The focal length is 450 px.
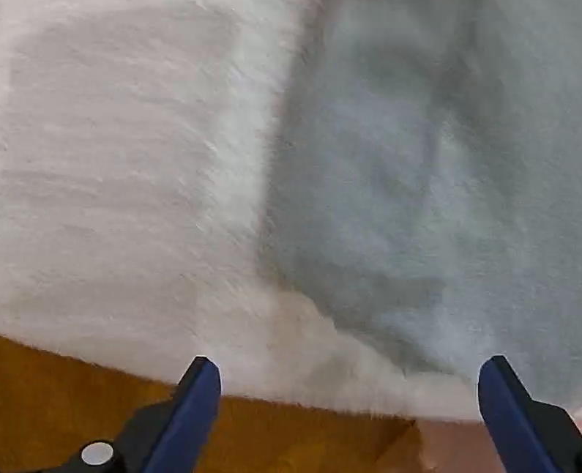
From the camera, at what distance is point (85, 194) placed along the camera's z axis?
167 millimetres

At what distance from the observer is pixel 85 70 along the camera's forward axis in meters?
0.157

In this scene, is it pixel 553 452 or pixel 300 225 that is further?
pixel 300 225

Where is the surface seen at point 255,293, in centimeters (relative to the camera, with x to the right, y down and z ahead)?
(-1.3, 2.1, 16.6)

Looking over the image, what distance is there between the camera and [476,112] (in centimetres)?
13.8

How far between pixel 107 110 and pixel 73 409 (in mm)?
1012

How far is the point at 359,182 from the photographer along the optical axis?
147 mm

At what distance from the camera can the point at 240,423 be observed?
89.6 centimetres

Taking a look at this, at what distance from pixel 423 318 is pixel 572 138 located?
8.6 cm

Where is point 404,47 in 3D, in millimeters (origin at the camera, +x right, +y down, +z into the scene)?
(36, -63, 137)

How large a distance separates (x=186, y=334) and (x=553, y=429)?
13.8cm

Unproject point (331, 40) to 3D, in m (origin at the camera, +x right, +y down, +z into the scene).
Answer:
(0.012, -0.066, 0.140)

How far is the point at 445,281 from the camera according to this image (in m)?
0.150

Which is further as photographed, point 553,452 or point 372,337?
point 372,337

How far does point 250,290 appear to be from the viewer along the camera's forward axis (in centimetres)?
16.6

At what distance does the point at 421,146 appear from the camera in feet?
0.467

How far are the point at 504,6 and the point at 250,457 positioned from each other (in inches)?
38.67

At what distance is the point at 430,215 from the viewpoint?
14.6 centimetres

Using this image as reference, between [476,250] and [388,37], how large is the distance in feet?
0.259

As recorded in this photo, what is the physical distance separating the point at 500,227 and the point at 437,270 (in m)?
0.027
